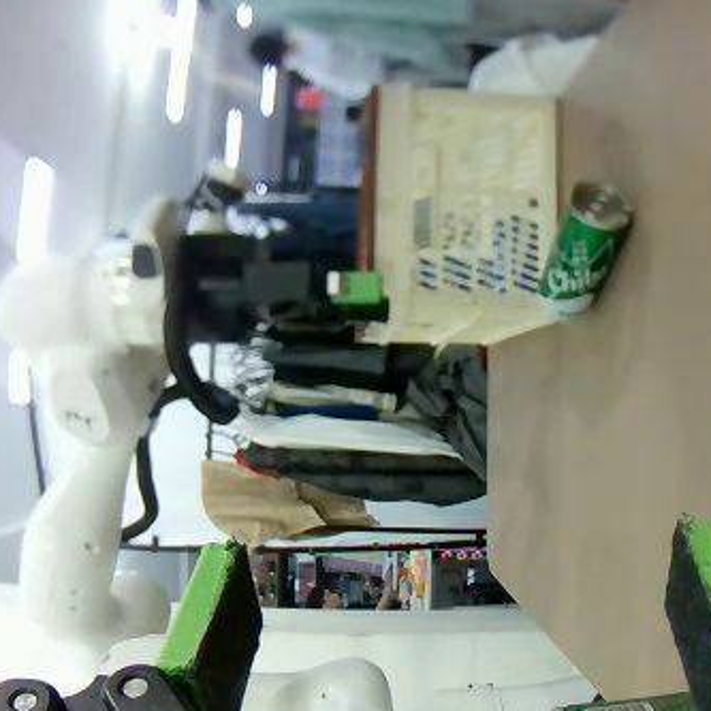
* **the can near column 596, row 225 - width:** 5 cm.
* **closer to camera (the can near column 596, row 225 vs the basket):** The can.
